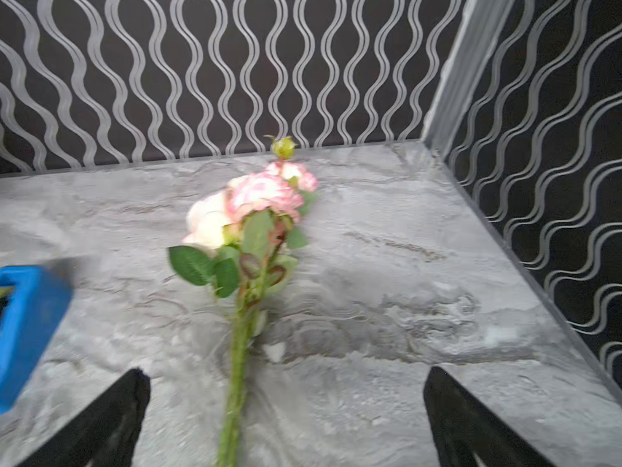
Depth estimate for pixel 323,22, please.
roughly 16 in
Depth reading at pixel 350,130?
roughly 21 in
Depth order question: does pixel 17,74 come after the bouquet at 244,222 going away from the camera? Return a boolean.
true
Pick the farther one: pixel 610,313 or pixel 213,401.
pixel 610,313
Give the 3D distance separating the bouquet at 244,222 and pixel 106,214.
roughly 9 in
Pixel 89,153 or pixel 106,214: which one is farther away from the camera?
pixel 89,153
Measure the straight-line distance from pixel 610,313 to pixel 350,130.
roughly 16 in
